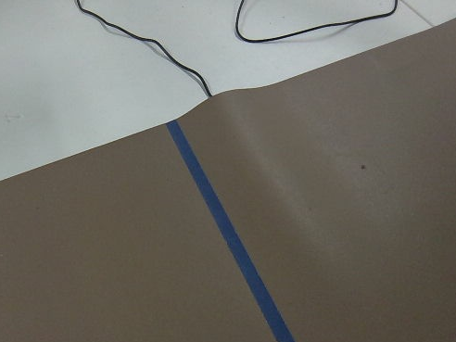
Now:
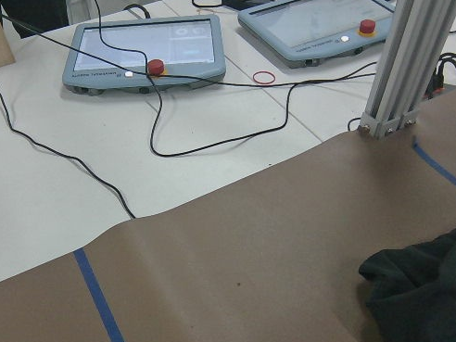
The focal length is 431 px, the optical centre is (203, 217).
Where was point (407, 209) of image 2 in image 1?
out of view
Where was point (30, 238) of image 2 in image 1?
[105, 122]
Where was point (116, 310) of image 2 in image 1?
[217, 185]
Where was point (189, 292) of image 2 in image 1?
[302, 170]
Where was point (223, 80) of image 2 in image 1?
out of view
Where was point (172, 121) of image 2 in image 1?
[260, 4]
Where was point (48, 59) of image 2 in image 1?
out of view
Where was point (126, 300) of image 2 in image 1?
[228, 175]
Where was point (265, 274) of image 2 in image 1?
[394, 156]
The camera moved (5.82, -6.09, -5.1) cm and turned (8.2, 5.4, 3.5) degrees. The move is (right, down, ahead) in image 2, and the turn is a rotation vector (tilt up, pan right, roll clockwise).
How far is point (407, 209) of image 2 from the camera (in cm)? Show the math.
Same point in image 1: out of view, so can't triangulate
Estimated depth ~ 45.4 cm
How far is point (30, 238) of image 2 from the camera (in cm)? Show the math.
Same point in image 1: (105, 122)
Lens distortion: small
Corrected for the turn = (105, 122) rotated by (-8.2, -5.4, -3.5) degrees = (60, 191)
Shift in y = 191 - 238 = -47 px
Pixels from centre = 191 - 217 = -26 px
Depth = (focal length * move down - pixels from centre * move ahead) / shift = (431 * (-6.09) - (-26) * (-5.1)) / (-47) = (-2624.79 - 132.6) / (-47) = -2757.39 / (-47) = 58.7 cm
